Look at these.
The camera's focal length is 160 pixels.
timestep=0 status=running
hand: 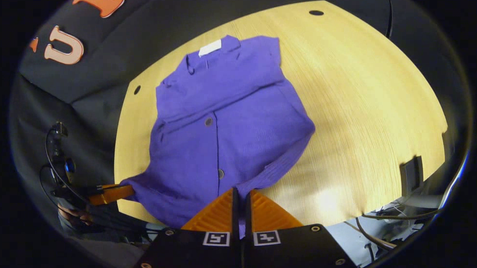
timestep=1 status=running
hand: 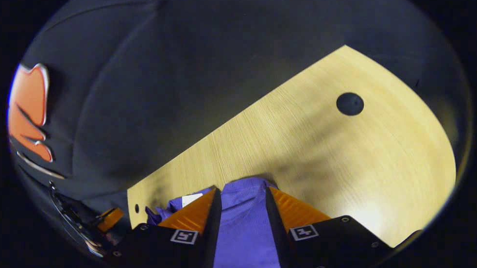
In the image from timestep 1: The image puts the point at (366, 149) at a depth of 19.5 centimeters.
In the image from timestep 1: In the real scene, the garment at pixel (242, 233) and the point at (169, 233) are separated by 21.2 centimeters, point to point.
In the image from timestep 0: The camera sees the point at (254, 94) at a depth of 29.6 centimeters.
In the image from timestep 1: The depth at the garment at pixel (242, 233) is 22.6 centimeters.
